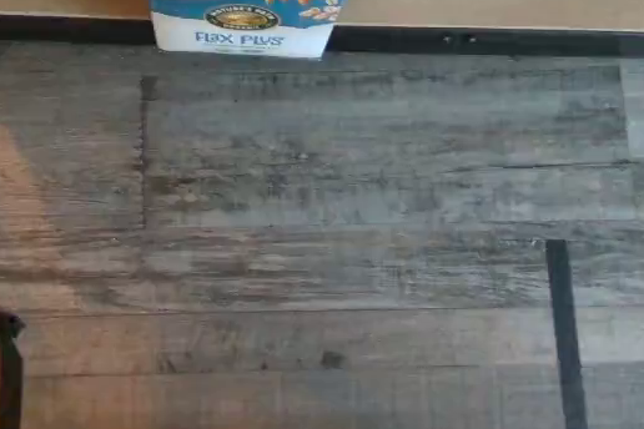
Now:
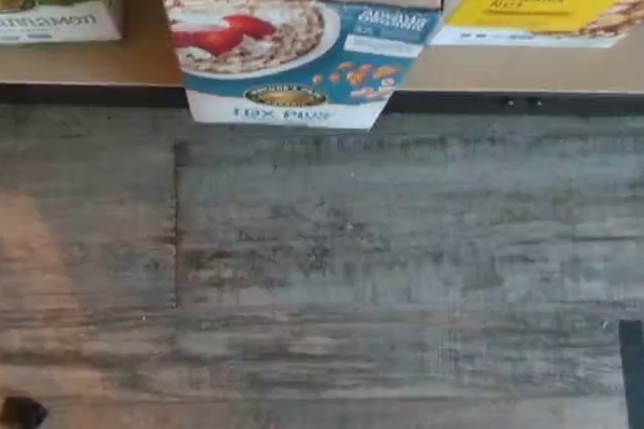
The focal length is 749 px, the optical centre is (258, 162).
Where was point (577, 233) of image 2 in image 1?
[508, 162]
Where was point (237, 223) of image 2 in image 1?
[200, 152]
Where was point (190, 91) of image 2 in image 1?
[155, 15]
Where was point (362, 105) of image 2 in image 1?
[310, 28]
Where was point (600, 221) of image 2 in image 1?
[530, 150]
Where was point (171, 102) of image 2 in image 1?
[138, 40]
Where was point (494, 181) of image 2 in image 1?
[435, 115]
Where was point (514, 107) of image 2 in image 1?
[450, 45]
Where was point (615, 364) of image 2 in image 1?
[543, 279]
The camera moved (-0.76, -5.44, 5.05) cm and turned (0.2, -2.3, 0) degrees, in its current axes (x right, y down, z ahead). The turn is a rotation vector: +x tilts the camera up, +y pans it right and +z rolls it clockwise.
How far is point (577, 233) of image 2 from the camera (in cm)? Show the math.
Match in image 1: (508, 162)
Lens distortion: small
Without the rotation = (508, 162) rotated by (-0.2, 2.3, 0) degrees = (542, 165)
Parallax in y = 165 - 233 = -68 px
Pixels from centre = 165 - 162 = 3 px
Depth = (focal length * move down - pixels from centre * move ahead) / parallax = (749 * (-5.44) - 3 * 5.05) / (-68) = (-4074.56 - 15.15) / (-68) = -4089.71 / (-68) = 60.1 cm
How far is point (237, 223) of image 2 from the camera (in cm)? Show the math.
Match in image 1: (200, 152)
Lens distortion: small
Without the rotation = (200, 152) rotated by (-0.2, 2.3, 0) degrees = (230, 155)
Parallax in y = 155 - 223 = -68 px
Pixels from centre = 155 - 162 = -7 px
Depth = (focal length * move down - pixels from centre * move ahead) / parallax = (749 * (-5.44) - (-7) * 5.05) / (-68) = (-4074.56 - (-35.35)) / (-68) = -4039.21 / (-68) = 59.4 cm
